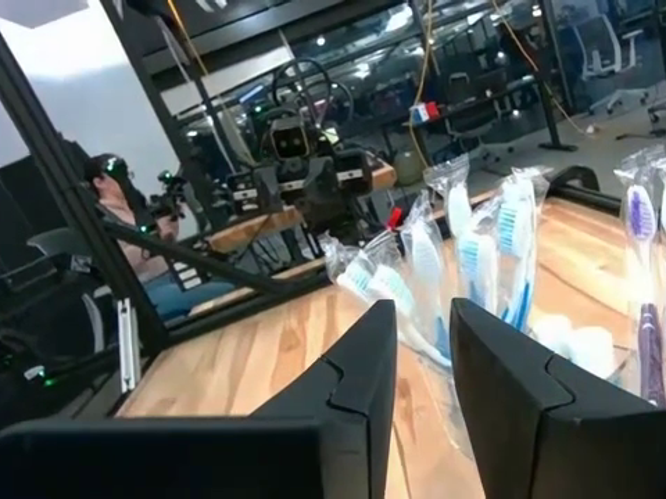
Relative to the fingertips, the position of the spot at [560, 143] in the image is higher.
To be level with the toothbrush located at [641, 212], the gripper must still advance 14 centimeters.
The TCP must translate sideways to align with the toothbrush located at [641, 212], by 12 centimeters right.
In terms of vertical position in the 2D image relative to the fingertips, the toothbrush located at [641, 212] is further up.
